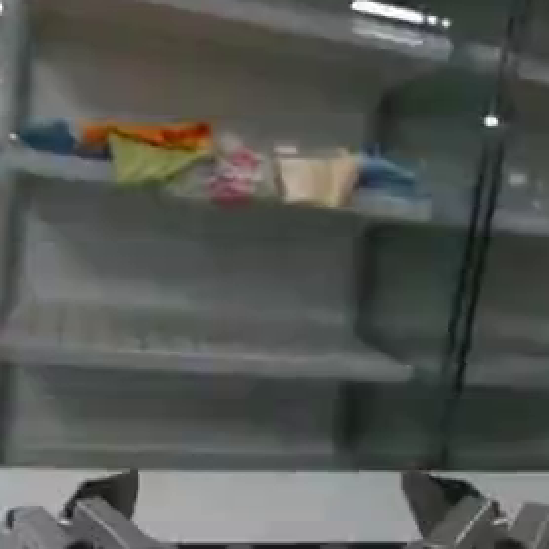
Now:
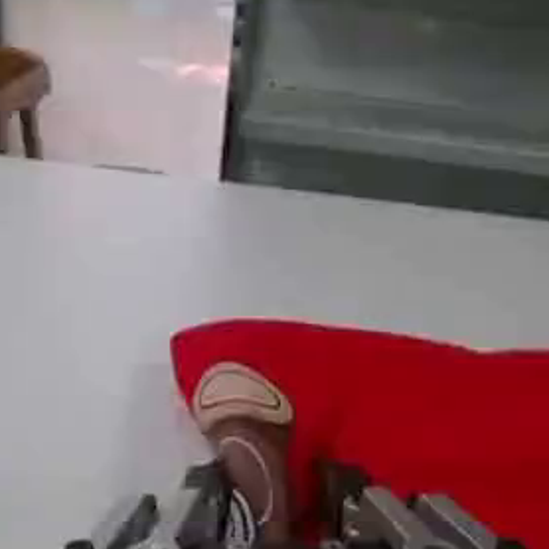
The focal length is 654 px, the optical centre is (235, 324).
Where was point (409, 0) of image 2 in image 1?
[155, 224]
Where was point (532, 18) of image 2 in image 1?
[259, 238]
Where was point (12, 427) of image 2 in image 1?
out of view
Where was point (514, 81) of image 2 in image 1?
[253, 288]
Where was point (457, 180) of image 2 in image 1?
[215, 375]
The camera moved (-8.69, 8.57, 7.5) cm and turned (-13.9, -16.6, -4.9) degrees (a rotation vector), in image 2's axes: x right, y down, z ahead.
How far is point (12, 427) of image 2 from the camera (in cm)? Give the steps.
Same point in image 1: out of view, so can't triangulate
Depth ~ 24.1 cm
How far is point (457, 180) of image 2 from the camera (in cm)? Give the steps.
Same point in image 1: (215, 375)
Lens distortion: small
With the camera's turn undone = (215, 375) rotated by (13.9, 16.6, 4.9) degrees = (412, 220)
Disparity in x = 412 - 457 = -45 px
Pixels from centre = 412 - 235 = 177 px
Depth = (focal length * move right - pixels from centre * move ahead) / disparity = (654 * (-8.69) - 177 * 7.5) / (-45) = (-5683.26 - 1327.5) / (-45) = -7010.76 / (-45) = 155.8 cm
